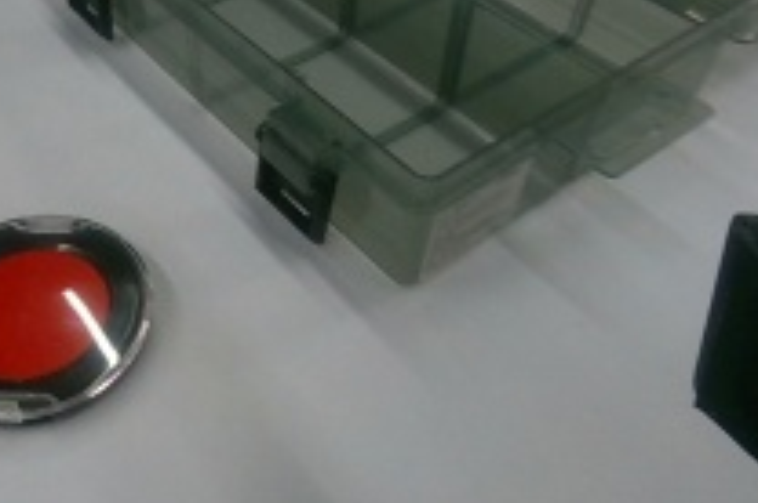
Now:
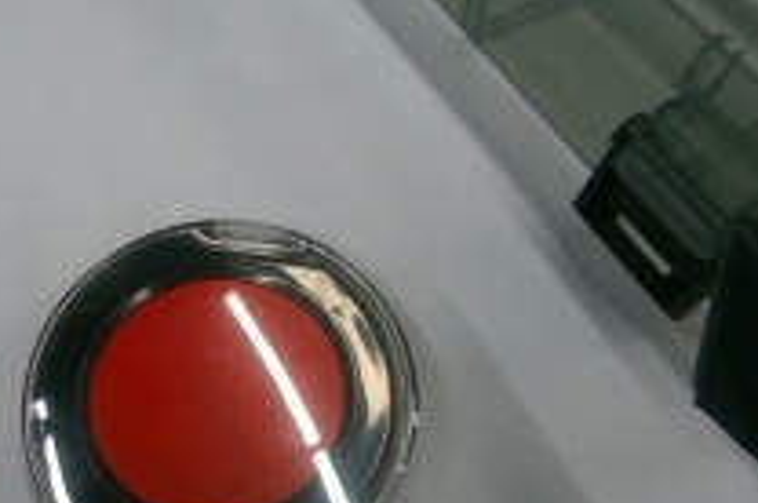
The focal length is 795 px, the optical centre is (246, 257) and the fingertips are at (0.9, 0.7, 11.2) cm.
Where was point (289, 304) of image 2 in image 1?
[77, 260]
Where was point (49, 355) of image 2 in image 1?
out of view
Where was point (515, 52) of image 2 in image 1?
[230, 109]
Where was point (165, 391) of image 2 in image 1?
out of view
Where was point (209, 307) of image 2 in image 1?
[25, 267]
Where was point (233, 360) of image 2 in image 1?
[42, 294]
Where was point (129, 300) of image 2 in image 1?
out of view
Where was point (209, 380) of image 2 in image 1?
[26, 307]
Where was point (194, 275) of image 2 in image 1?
[15, 249]
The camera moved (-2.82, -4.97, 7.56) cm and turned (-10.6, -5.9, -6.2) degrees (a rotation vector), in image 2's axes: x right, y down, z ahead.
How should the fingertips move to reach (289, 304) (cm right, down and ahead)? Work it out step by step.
In image 1: (77, 260)
Lens distortion: small
Corrected for the turn = (77, 260) rotated by (10.6, 5.9, 6.2) degrees = (167, 99)
Disparity in y = 99 - 304 = -205 px
Pixels from centre = 99 - 257 = -158 px
Depth = (focal length · move down - pixels from centre · move ahead) / disparity = (795 · (-4.97) - (-158) · 7.56) / (-205) = (-3951.15 - (-1194.48)) / (-205) = -2756.67 / (-205) = 13.4 cm
Right of the camera = (x - centre x) · depth / focal length = (289 - 246) · 13.4 / 795 = 0.7 cm
Down from the camera = (y - centre y) · depth / focal length = (304 - 257) · 13.4 / 795 = 0.8 cm
Offset = (right, down, depth) - fingertips = (0.7, 0.8, 13.4) - (0.9, 0.7, 11.2) = (-0.2, 0.1, 2.2) cm
Between the fingers? no
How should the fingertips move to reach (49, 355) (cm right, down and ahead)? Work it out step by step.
In image 1: out of view, so can't triangulate
Depth ≈ 12.9 cm
Right of the camera = (x - centre x) · depth / focal length = (49 - 246) · 12.9 / 795 = -3.2 cm
Down from the camera = (y - centre y) · depth / focal length = (355 - 257) · 12.9 / 795 = 1.6 cm
Offset = (right, down, depth) - fingertips = (-3.2, 1.6, 12.9) - (0.9, 0.7, 11.2) = (-4.1, 0.9, 1.7) cm
Between the fingers? maybe
